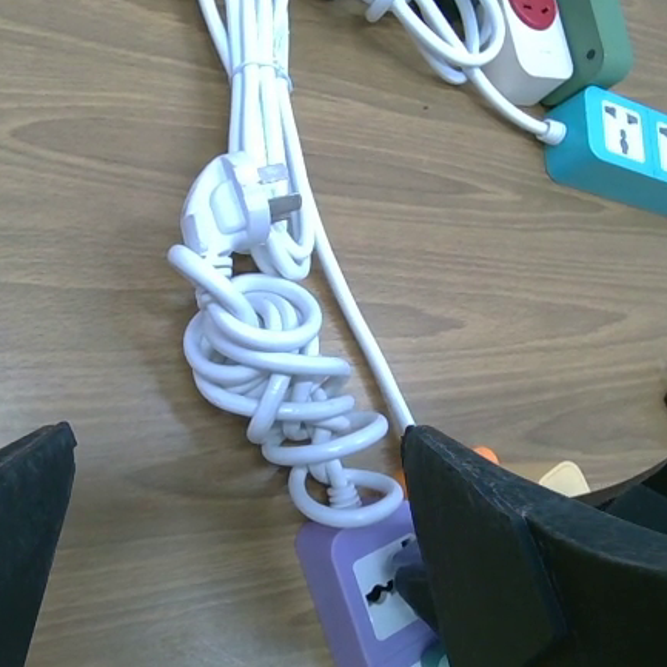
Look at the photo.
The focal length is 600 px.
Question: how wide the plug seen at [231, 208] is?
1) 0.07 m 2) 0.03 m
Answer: 2)

